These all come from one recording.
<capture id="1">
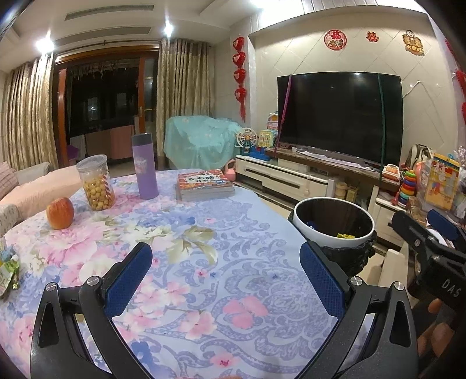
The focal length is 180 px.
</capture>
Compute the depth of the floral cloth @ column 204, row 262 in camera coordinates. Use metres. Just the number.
0.27
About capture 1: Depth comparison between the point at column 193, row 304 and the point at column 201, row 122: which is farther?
point at column 201, row 122
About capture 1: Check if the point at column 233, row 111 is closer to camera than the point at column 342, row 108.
nope
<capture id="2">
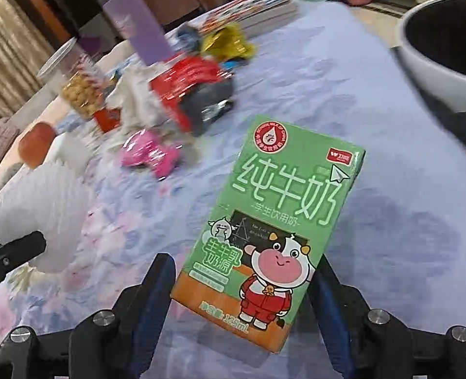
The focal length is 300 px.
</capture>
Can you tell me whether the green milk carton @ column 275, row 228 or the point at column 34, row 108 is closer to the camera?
green milk carton @ column 275, row 228
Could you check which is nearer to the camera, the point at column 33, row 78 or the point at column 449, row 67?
point at column 449, row 67
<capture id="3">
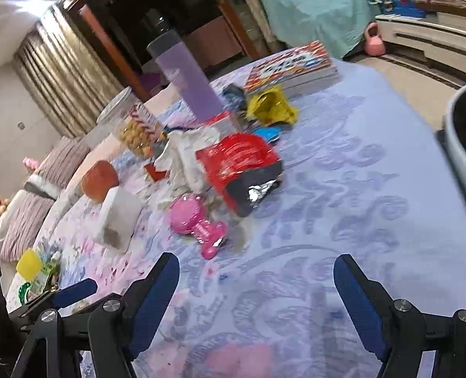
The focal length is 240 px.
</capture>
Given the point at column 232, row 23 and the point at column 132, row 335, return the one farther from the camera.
point at column 232, row 23
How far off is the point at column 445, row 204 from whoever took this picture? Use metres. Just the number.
0.11
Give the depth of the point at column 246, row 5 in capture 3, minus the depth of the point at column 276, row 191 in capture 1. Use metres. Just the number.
0.39
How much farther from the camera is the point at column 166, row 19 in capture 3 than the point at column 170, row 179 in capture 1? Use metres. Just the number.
2.05
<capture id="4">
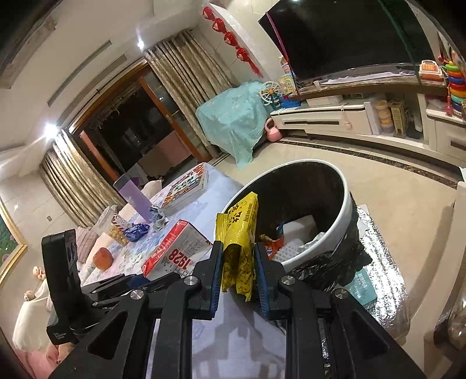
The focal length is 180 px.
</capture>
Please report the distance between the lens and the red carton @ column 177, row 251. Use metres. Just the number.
0.19
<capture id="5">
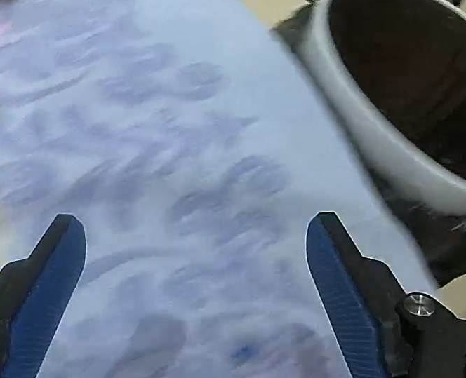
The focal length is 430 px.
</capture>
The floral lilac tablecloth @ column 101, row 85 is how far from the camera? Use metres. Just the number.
0.19
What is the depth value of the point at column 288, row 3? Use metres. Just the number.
1.11
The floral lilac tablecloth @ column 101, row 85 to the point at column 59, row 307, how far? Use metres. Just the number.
0.13
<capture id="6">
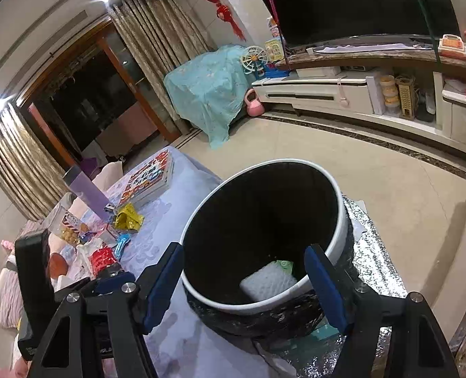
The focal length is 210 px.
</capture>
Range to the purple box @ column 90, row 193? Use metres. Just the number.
0.49
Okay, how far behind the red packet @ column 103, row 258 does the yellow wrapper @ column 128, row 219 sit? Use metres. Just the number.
0.11
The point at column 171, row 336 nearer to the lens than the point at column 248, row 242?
yep
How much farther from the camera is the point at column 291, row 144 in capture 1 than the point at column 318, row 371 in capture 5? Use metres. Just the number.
1.39
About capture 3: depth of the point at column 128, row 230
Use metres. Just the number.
0.30
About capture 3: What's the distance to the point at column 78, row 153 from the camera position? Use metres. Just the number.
2.16
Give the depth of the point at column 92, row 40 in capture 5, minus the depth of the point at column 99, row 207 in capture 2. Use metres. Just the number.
-0.06
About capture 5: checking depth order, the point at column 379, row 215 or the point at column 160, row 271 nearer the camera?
point at column 160, row 271
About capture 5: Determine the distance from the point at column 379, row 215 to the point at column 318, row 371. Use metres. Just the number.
0.08
